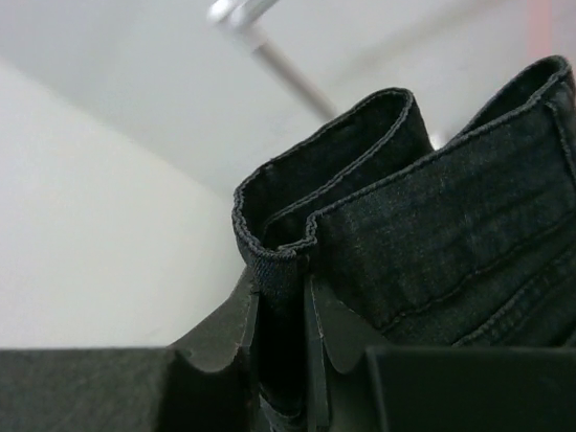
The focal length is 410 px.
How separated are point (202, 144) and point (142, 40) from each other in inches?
11.46

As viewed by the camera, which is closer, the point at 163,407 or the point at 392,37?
the point at 163,407

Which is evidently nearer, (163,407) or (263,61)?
(163,407)

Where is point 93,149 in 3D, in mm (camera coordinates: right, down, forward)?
(-465, -161, 979)

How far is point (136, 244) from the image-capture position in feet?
3.314

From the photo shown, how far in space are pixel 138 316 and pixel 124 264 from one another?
13.0 cm

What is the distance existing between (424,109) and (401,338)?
0.651 meters

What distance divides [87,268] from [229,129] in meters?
0.451

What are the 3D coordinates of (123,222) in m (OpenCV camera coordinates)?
(-0.400, 0.015, 0.998)

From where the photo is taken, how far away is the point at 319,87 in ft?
2.423

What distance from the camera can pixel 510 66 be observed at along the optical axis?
23.75 inches

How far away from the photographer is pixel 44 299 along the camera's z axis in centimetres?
86.9

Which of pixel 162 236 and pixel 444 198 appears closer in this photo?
pixel 444 198

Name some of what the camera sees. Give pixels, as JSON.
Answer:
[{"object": "trousers", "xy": [451, 229]}]

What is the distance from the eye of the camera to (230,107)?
84.4 centimetres

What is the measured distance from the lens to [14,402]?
0.031 m

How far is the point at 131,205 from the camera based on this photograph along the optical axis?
3.337ft

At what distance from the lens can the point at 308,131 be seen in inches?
33.33
